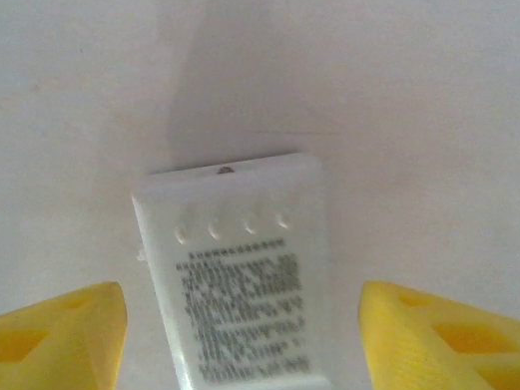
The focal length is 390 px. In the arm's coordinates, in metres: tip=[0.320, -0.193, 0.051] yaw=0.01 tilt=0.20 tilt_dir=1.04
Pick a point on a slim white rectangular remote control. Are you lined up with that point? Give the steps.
Slim white rectangular remote control: pixel (234, 231)
Going straight down, the gripper lands at: (239, 282)
Offset right in the picture ~ -0.001 m
Offset up in the picture ~ 0.015 m
Picture right, in the arm's axes = (cos(yaw), sin(yaw)) = (cos(0.01), sin(0.01)) = (1.000, 0.010)
Picture up, in the arm's axes = (-sin(yaw), cos(yaw)) = (-0.010, 1.000)
Move = offset right * picture right + offset up * picture up = -0.001 * (1.000, 0.010) + 0.015 * (-0.010, 1.000) = (-0.001, 0.015) m
Goal = tip + move = (0.320, -0.193) + (-0.001, 0.015) = (0.319, -0.178) m
Length of the move = sqrt((-0.001)**2 + 0.015**2) = 0.015 m
Lined up (within 0.02 m)? 0.015 < 0.02, so yes
